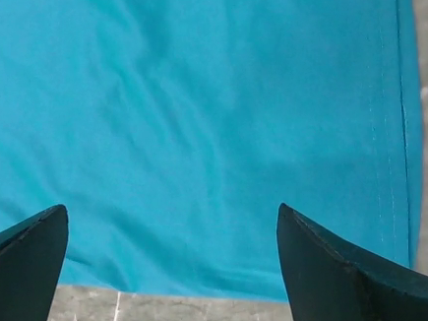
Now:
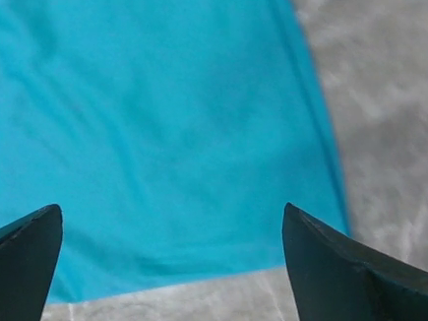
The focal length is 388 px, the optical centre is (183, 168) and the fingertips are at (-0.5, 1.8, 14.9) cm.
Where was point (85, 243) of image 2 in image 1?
[152, 244]
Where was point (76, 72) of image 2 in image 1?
[180, 81]
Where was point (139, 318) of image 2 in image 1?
[185, 317]
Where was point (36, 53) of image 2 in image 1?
[143, 53]
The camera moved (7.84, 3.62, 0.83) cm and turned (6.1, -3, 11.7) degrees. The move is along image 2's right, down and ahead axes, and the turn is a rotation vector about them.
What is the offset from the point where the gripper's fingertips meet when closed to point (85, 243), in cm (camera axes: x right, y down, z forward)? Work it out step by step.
In image 1: (152, 244)
Lens distortion: small
Without the rotation = (152, 244) rotated by (-6.1, 3, -11.7) degrees = (192, 290)
Parallax in x = 192 − 85 = 107 px
Pixels from centre = 192 − 183 = 9 px
Depth = (focal length × move right − pixels from centre × move ahead) / parallax = (388 × 7.84 − 9 × 0.83) / 107 = (3041.92 − 7.47) / 107 = 3034.45 / 107 = 28.4 cm
Right of the camera = (x − centre x) × depth / focal length = (85 − 183) × 28.4 / 388 = -7.2 cm
Down from the camera = (y − centre y) × depth / focal length = (243 − 168) × 28.4 / 388 = 5.5 cm
From the fingertips = (right, down, depth) − fingertips = (-7.2, 5.5, 28.4) − (-0.5, 1.8, 14.9) = (-6.7, 3.7, 13.5) cm
Would the fingertips close on that exact spot? no
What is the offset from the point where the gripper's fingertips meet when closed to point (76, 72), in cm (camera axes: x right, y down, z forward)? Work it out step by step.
In image 1: (180, 81)
Lens distortion: small
Without the rotation = (180, 81) rotated by (-6.1, 3, -11.7) degrees = (187, 124)
Parallax in x = 187 − 76 = 111 px
Pixels from centre = 187 − 183 = 4 px
Depth = (focal length × move right − pixels from centre × move ahead) / parallax = (388 × 7.84 − 4 × 0.83) / 111 = (3041.92 − 3.32) / 111 = 3038.6 / 111 = 27.4 cm
Right of the camera = (x − centre x) × depth / focal length = (76 − 183) × 27.4 / 388 = -7.6 cm
Down from the camera = (y − centre y) × depth / focal length = (72 − 168) × 27.4 / 388 = -6.8 cm
From the fingertips = (right, down, depth) − fingertips = (-7.6, -6.8, 27.4) − (-0.5, 1.8, 14.9) = (-7.1, -8.6, 12.5) cm
Would the fingertips close on that exact spot? no
